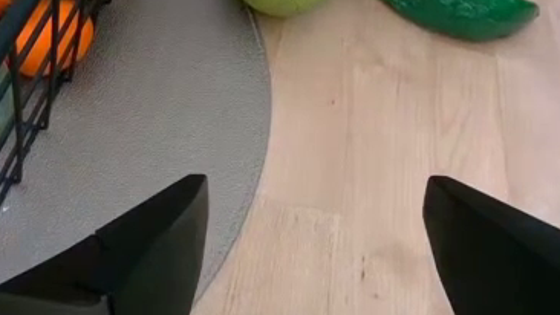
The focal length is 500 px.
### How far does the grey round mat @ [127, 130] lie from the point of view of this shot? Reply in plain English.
Depth: 24.9 cm.

